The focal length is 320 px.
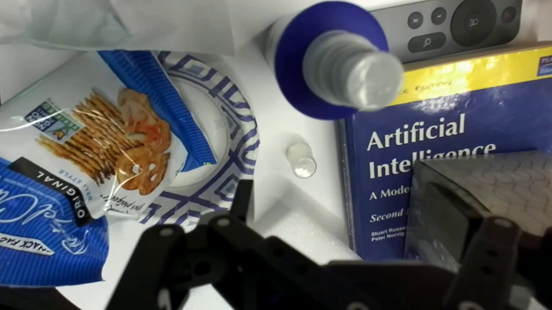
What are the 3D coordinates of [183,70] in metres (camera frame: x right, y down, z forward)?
(-0.070, -0.064, 0.235)

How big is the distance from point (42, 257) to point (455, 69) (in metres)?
0.337

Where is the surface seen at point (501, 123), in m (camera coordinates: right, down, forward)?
(0.183, -0.026, 0.260)

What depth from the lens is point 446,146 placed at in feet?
0.868

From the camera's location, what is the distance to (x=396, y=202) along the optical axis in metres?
0.281

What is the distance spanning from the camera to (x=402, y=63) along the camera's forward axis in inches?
10.65

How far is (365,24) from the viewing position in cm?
13.1

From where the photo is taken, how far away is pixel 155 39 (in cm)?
18.2

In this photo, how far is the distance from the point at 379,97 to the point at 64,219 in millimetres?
231

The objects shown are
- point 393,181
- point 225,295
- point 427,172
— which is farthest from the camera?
point 393,181

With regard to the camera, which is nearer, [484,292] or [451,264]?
[484,292]

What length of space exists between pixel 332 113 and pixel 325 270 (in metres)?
0.080

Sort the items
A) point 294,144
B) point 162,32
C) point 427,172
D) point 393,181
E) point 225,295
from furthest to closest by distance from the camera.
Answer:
point 294,144, point 393,181, point 427,172, point 162,32, point 225,295

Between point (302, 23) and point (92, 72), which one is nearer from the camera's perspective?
point (302, 23)

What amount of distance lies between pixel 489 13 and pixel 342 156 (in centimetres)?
16.9

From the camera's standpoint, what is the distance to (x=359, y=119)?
0.248m

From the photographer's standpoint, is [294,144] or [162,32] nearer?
[162,32]

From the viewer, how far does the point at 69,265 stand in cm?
24.7

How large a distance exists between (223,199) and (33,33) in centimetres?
18.3

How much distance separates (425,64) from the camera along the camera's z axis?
24.8cm

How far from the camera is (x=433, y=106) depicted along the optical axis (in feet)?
0.820

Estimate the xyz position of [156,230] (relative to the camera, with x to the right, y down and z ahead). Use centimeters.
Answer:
(-4.1, 2.5, 10.6)

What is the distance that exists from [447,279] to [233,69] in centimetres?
22.3
